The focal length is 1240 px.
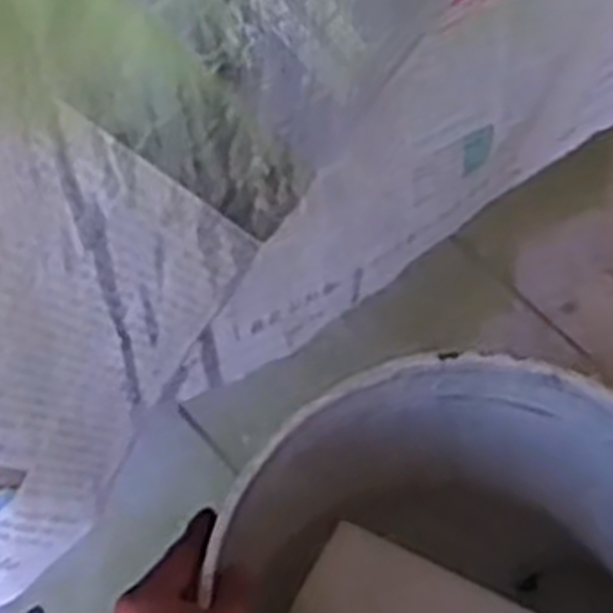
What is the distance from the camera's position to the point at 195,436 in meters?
1.06

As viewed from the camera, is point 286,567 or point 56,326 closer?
point 56,326

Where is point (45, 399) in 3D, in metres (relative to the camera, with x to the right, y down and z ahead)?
(-0.098, 0.035, 0.467)

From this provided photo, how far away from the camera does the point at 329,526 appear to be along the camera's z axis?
822 mm

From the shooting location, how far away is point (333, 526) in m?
0.82

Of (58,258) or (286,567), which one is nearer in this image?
(58,258)

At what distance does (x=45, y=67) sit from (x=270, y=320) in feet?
0.96

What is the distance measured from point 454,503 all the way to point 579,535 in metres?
0.08

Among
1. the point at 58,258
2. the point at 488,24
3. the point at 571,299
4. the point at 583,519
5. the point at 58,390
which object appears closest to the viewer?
the point at 58,258

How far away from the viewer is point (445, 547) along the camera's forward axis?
836 mm

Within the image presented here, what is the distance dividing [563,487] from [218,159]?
41.7 cm

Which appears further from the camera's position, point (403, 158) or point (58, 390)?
point (403, 158)

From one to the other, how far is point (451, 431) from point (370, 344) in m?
0.28

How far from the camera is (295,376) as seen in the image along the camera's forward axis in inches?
41.75

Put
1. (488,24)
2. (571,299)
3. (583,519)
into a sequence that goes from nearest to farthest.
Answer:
1. (488,24)
2. (583,519)
3. (571,299)

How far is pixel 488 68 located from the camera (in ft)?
2.01

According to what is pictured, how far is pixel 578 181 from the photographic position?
46.41 inches

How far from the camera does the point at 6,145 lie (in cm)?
37.0

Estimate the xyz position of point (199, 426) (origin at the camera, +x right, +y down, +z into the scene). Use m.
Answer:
(-0.089, 0.100, 1.036)

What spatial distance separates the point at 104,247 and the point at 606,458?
1.332ft

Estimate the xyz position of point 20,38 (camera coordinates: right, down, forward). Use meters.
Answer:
(-0.082, -0.077, 0.351)

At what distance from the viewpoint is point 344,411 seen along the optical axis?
0.71 m

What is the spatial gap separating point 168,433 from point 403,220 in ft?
1.53
